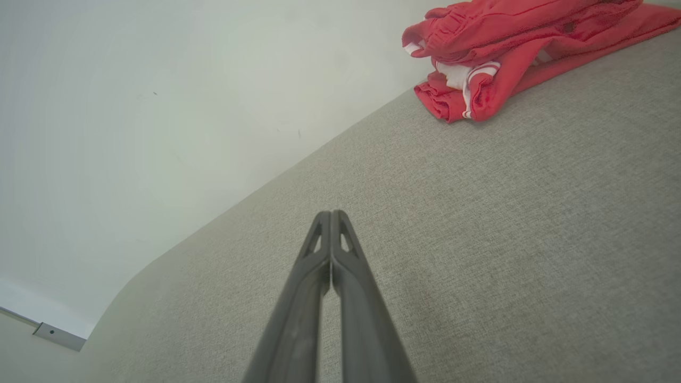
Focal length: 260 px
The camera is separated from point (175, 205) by 69.8 cm.
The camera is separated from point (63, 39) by 46.6 cm.
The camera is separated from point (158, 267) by 50.6 cm.
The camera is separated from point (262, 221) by 35.6 cm.
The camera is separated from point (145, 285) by 47.2 cm.
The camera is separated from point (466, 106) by 24.7 cm.
